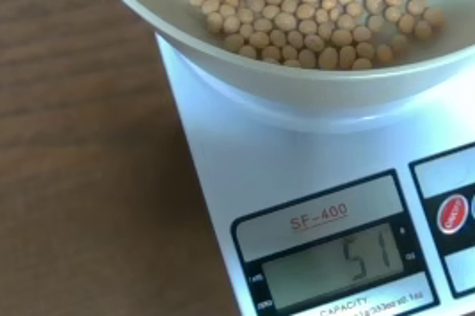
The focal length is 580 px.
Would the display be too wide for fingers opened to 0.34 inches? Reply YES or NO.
YES
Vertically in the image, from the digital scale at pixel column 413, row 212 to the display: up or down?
down
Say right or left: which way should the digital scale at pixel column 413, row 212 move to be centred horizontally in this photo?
left
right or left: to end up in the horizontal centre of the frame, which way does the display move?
left
